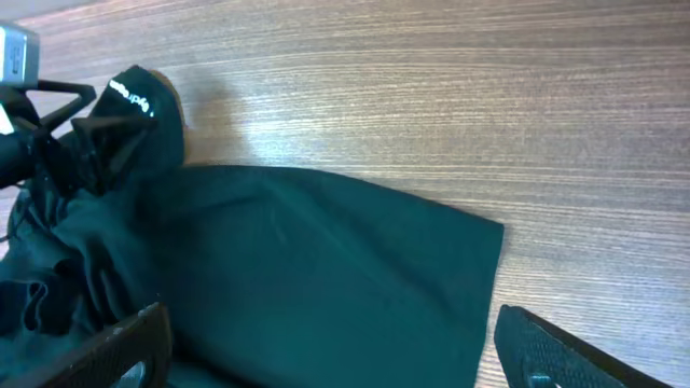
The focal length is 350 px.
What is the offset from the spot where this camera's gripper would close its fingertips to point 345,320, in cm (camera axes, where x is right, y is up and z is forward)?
(0.3, -7.1, 19.4)

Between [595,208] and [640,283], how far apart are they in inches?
2.24

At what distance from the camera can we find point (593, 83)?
0.258 metres

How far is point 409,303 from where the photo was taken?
0.908 ft

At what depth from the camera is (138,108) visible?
0.360 metres

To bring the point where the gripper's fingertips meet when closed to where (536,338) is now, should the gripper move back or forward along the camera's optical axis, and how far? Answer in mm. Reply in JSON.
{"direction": "back", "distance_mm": 18}

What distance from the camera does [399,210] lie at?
287mm

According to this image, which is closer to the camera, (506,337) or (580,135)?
(506,337)

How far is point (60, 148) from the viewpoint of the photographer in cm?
27.7

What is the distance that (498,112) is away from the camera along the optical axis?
27.5cm

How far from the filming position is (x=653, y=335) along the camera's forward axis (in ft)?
0.758

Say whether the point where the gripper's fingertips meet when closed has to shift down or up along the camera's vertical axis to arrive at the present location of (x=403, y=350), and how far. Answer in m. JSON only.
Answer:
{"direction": "down", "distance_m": 0.089}

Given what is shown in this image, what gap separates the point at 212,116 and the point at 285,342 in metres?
0.226

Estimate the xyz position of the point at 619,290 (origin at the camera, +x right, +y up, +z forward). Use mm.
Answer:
(192, -68, 239)

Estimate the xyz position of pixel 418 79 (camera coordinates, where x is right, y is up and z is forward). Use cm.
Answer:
(6.5, 9.6, 29.5)

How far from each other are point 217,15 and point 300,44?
0.106 meters

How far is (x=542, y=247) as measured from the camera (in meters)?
0.255

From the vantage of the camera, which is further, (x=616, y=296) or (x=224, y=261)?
(x=224, y=261)

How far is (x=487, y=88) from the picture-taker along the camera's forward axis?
279 millimetres

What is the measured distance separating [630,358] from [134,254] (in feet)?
1.407

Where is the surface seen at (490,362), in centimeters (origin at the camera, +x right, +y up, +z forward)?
(10.9, -12.5, 25.6)

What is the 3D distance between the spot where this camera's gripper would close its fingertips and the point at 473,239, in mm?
201

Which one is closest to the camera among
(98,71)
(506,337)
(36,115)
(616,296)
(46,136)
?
(506,337)

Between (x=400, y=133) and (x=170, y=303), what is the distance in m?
0.271

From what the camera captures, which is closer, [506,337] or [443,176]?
[506,337]

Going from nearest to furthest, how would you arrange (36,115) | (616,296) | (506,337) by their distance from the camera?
(506,337) → (616,296) → (36,115)

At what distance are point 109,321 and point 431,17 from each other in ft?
1.388
